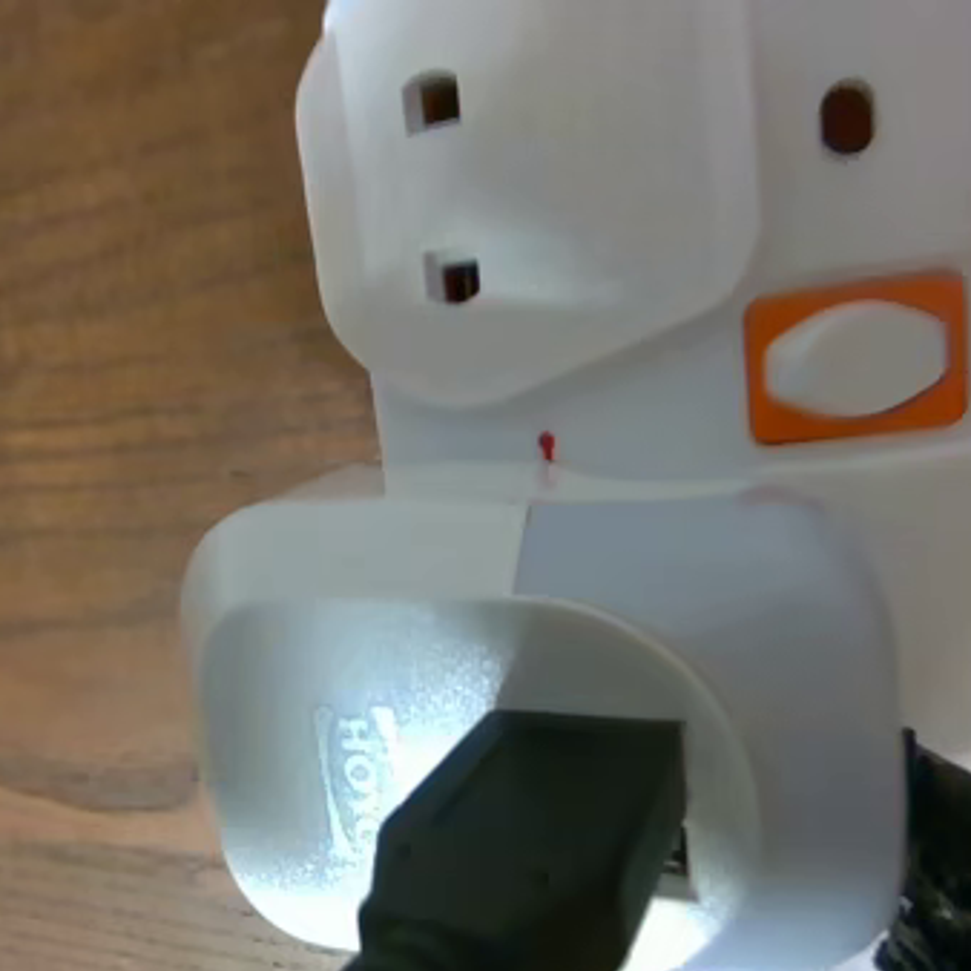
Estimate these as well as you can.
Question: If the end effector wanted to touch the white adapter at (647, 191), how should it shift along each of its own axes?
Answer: 1.1 inches right, 2.4 inches up and 1.0 inches forward

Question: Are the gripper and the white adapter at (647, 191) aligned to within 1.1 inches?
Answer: no

